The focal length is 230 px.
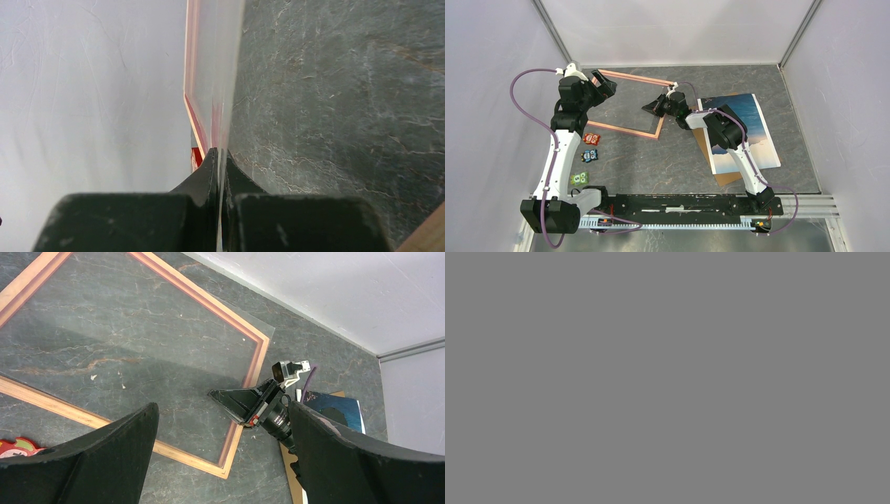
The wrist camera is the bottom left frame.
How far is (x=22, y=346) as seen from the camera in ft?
1.062

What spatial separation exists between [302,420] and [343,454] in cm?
4.3

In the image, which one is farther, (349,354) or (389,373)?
(389,373)

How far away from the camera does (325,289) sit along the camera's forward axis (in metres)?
0.605

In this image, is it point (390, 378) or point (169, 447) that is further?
point (390, 378)

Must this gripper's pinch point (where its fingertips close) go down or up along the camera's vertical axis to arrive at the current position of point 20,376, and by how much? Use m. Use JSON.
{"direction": "up", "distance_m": 0.022}

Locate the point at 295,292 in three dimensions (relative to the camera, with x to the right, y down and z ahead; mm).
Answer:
(193, -240, 626)

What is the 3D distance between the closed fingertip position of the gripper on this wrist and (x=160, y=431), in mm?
283

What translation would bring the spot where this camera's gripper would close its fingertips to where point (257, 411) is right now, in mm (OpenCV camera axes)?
(55, 37, 237)

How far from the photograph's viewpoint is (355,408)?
711 mm

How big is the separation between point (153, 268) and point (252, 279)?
0.255 metres

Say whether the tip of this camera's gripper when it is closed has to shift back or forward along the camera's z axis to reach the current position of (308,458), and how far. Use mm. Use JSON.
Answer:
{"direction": "back", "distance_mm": 34}

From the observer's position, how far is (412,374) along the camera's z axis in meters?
0.807

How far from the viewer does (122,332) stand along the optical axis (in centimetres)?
40.1

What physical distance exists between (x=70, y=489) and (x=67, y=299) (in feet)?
1.322

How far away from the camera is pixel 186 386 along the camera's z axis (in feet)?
1.444

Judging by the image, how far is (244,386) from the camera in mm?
512

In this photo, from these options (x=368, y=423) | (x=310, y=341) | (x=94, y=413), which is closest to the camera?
(x=94, y=413)

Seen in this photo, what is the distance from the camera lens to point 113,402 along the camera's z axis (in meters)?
0.370

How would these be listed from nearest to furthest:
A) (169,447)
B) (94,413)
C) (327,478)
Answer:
(327,478) < (94,413) < (169,447)

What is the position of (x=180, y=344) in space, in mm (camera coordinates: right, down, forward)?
(-92, -69, 453)

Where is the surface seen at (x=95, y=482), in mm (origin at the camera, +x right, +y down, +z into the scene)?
(-45, 36, 77)

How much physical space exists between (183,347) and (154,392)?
10.8 cm

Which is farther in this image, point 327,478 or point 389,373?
point 389,373

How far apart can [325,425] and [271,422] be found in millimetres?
302

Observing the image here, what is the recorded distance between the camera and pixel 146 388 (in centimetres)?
40.1

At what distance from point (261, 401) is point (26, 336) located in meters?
0.374
